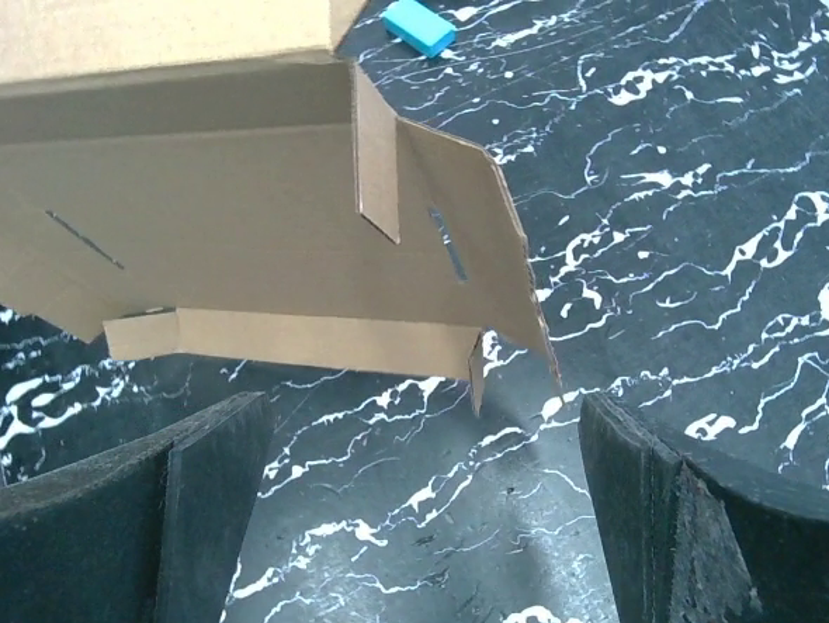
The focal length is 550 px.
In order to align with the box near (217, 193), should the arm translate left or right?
Left

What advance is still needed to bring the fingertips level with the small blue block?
403 millimetres

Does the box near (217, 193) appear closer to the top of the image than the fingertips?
Yes

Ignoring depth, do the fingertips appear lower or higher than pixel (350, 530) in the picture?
Higher

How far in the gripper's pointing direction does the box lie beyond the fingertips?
96 millimetres

